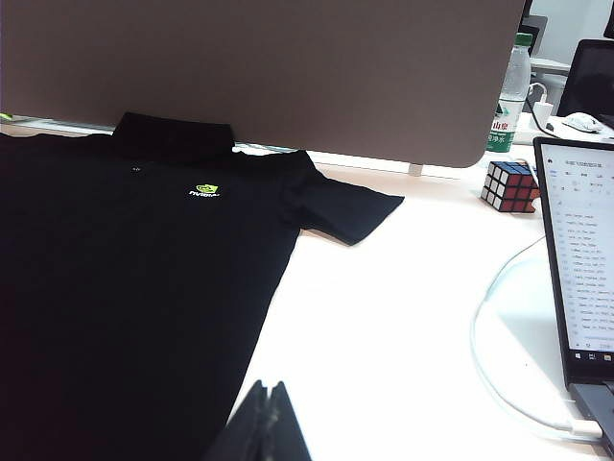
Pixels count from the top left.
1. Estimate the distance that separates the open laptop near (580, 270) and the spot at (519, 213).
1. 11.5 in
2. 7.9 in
1
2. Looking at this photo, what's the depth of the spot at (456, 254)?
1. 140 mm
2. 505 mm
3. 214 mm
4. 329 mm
2
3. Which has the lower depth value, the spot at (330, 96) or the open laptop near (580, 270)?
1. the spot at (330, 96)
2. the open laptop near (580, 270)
2
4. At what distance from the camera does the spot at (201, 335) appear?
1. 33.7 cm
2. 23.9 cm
1
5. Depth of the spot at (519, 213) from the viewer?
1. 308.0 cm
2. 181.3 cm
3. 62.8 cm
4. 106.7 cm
3
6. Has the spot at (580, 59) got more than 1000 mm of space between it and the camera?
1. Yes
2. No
1
